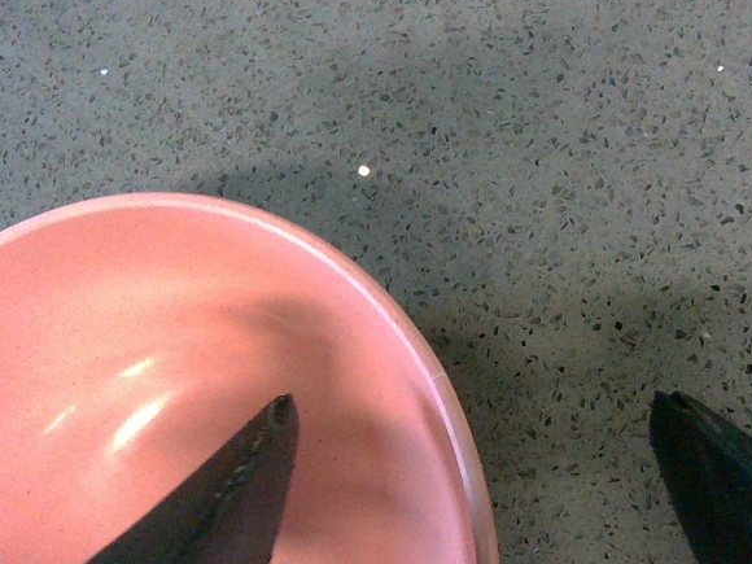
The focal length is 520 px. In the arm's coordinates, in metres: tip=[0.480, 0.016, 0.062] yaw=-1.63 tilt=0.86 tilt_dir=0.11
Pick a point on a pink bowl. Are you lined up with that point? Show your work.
Pink bowl: at (162, 313)
Where the gripper would land if it went straight down: (456, 405)
Gap right in the image ≈ -0.074 m
Gap up in the image ≈ 0.024 m
Image right, in the arm's axes = (cos(yaw), sin(yaw)) = (cos(-1.63), sin(-1.63)) = (-0.059, -0.998)
Image up, in the arm's axes = (-sin(yaw), cos(yaw)) = (0.998, -0.059)
Move = gap right × image right + gap up × image up = -0.074 × (-0.059, -0.998) + 0.024 × (0.998, -0.059) = (0.028, 0.072) m
New position = tip + move = (0.480, 0.016) + (0.028, 0.072) = (0.508, 0.088) m
Length of the move = √(0.028² + 0.072²) = 0.077 m
Lined up (within 0.02 m)? 0.077 ≥ 0.02, so no
